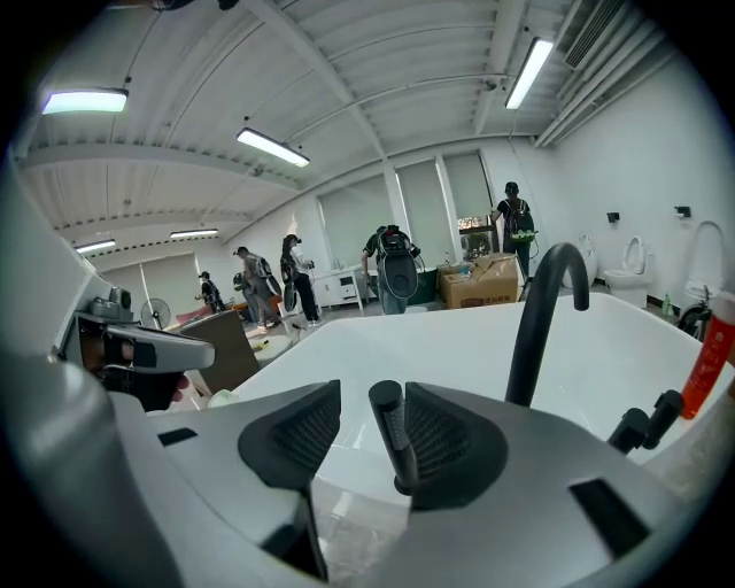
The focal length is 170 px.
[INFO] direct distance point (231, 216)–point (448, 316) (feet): 22
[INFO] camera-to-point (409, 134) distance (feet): 10
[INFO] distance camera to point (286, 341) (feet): 8
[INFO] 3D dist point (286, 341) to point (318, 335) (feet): 6
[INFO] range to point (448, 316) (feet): 3
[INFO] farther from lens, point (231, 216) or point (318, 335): point (231, 216)
